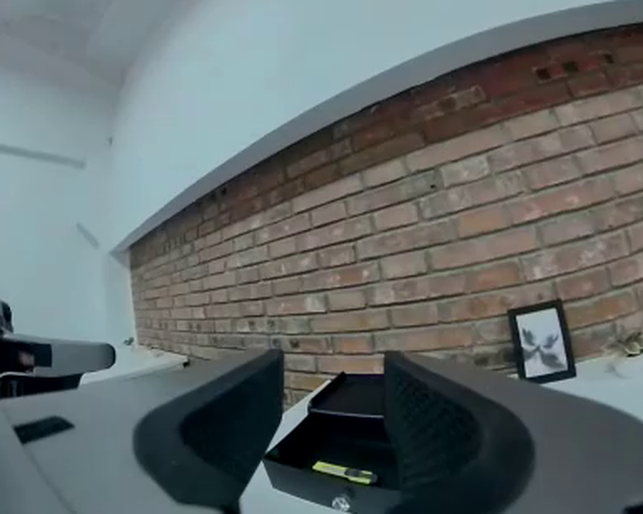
<question>Is the separation between the spot at (137,174) and the camera under 30 inches? Format: JSON</question>
<answer>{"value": false}</answer>
<question>Estimate how far from the lens the spot at (488,30) is. Use inches. A rough figure will do. Format: JSON</question>
<answer>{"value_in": 12}</answer>
<question>Is the spot at (331,352) farther from the camera than the spot at (256,436)? Format: JSON</question>
<answer>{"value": true}</answer>
